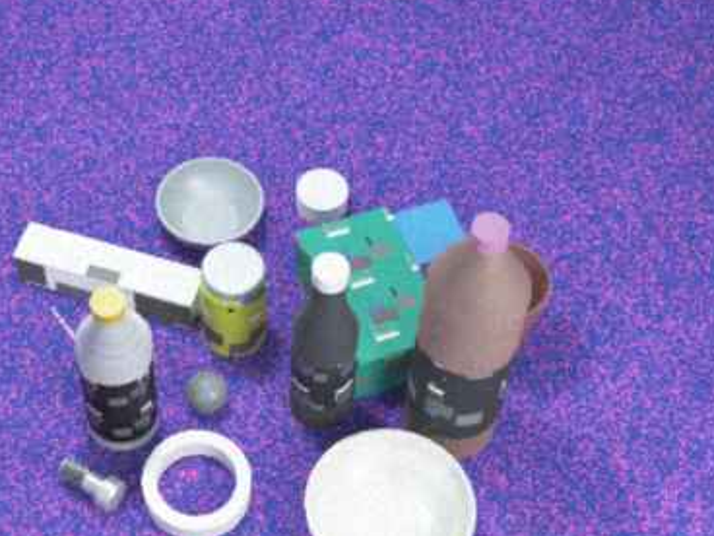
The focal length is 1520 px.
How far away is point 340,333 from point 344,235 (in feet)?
0.638

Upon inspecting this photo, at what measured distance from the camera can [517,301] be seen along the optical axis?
1.262 metres

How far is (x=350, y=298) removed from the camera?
146.7 centimetres

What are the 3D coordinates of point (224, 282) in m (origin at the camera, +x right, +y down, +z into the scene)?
(-0.123, 0.014, 1.409)

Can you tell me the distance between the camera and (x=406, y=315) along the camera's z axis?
1460mm

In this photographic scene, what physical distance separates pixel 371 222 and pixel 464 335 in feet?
0.910

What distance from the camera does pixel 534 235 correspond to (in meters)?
1.605

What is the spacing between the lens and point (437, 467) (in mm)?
1415

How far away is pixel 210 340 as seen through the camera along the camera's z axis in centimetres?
148.3

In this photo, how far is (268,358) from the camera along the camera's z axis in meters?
1.500

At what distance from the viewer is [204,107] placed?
5.506 ft

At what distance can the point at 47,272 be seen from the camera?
1506 mm

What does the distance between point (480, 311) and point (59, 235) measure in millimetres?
481

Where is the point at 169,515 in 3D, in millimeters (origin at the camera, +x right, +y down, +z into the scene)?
(-169, 224, 1372)

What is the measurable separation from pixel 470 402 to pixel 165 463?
0.291m

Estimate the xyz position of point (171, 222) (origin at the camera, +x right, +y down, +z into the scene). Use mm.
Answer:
(-192, -47, 1570)
